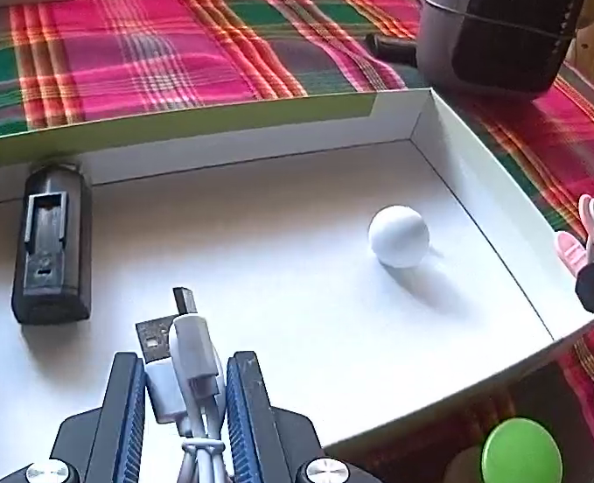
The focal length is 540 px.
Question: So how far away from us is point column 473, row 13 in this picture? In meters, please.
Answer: Close to 0.300 m.

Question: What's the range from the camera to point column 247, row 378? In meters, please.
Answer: Roughly 0.106 m.

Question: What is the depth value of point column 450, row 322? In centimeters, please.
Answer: About 22.1 cm from the camera.

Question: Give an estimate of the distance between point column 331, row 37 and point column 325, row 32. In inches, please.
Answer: 0.3 in

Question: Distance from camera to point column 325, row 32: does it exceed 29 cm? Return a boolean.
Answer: true

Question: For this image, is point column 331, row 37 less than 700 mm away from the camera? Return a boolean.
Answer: true

